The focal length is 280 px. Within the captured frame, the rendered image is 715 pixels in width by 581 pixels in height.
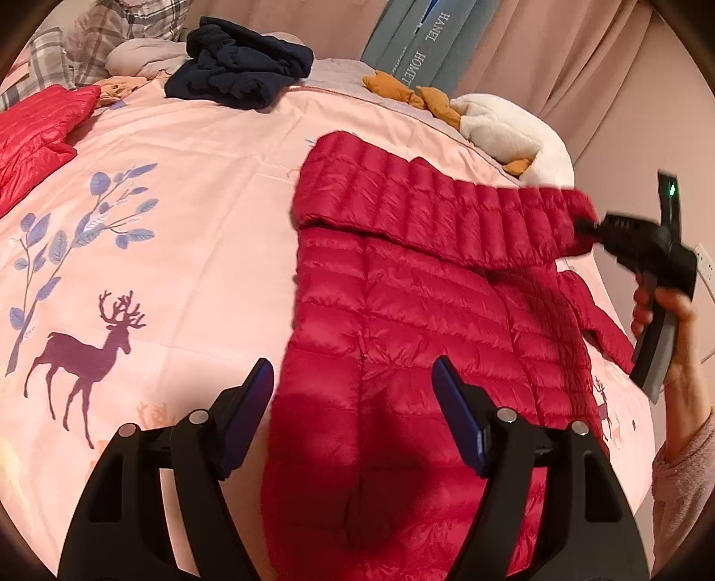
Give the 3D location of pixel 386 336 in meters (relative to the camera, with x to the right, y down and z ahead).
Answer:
(0.023, 0.033, 0.193)

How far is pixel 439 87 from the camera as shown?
1.00 meters

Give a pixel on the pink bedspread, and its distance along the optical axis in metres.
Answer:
(178, 214), 0.220 metres

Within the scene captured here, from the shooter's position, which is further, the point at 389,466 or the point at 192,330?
the point at 192,330

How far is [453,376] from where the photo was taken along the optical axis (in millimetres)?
95

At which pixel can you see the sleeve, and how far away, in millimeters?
(447,209), 299 millimeters

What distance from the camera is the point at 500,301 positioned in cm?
27.8

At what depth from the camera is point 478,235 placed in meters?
0.29

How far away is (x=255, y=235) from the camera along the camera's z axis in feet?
0.79

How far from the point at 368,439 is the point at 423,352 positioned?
7.7cm

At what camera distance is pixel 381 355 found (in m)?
0.18

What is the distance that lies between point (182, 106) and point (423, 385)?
1.922 ft

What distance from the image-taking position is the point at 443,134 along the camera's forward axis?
53.9 cm

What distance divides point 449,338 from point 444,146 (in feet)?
1.70

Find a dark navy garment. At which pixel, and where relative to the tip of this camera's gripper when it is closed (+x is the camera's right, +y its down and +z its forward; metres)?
(241, 75), offset (-0.217, -0.445, 0.243)

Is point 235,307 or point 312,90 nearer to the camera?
point 235,307

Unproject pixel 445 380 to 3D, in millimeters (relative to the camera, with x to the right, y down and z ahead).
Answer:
(35, 35, 98)

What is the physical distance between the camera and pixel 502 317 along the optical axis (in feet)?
0.85

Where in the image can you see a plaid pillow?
(116, 27)

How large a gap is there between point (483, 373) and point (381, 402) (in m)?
0.09

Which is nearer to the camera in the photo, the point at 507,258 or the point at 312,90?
the point at 507,258
